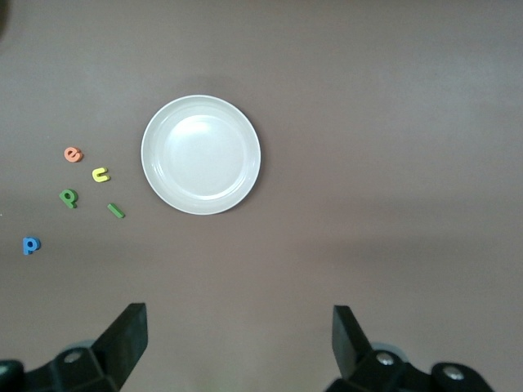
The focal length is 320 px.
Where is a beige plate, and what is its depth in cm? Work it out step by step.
Pixel: (200, 154)
Edge pixels: (140, 155), (261, 155)
Apparent size = 261 - 140 = 121 px
Actual size ~ 20.0 cm
Depth = focal length * actual size / apparent size = 320 * 20.0 / 121 = 52.9 cm
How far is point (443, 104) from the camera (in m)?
0.528
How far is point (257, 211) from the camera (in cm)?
56.7
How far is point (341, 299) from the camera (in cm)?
59.7
